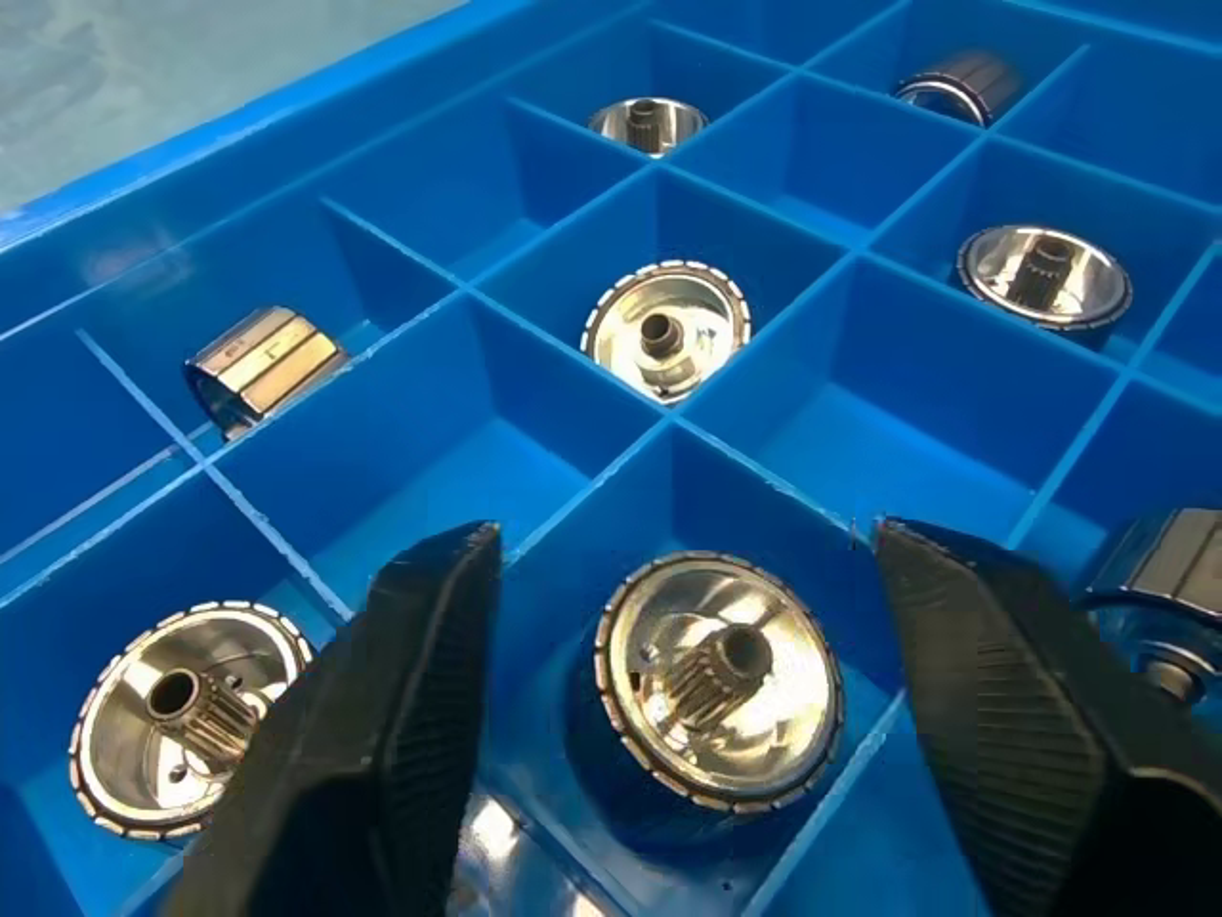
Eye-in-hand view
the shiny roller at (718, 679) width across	4.2 cm
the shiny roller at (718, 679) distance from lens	10.1 cm
